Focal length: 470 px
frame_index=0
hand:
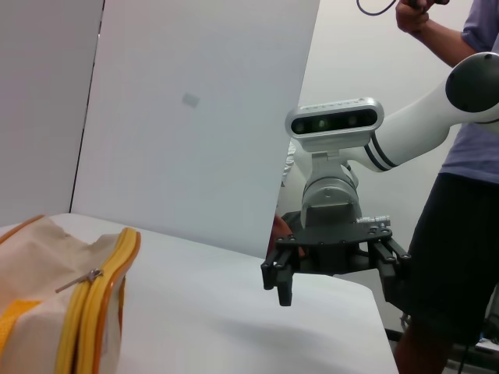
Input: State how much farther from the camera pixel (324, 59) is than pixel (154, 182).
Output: 86.2 cm more distance.
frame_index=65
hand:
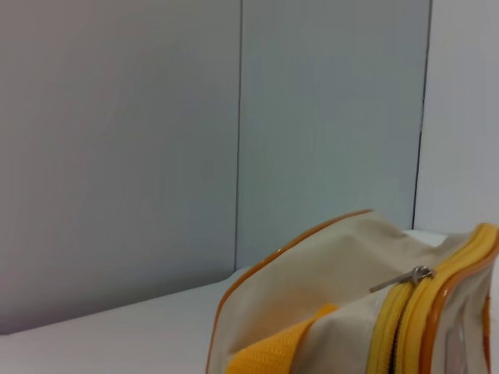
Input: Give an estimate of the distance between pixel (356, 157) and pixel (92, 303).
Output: approx 43.0 cm
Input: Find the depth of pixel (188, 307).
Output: The camera is 48.3 cm from pixel (188, 307).
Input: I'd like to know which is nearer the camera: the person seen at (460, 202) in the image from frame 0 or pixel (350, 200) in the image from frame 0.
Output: pixel (350, 200) in the image from frame 0
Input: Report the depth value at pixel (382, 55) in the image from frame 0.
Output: About 177.0 cm from the camera.
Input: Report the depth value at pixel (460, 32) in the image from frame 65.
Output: I'd estimate 75.6 cm.
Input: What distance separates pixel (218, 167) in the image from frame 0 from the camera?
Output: It's 91.8 cm away.
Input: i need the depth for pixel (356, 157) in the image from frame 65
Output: 71.3 cm, roughly.
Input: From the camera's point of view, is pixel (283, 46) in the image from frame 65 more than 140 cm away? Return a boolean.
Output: False
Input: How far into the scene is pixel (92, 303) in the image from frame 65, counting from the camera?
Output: Close to 46.8 cm.
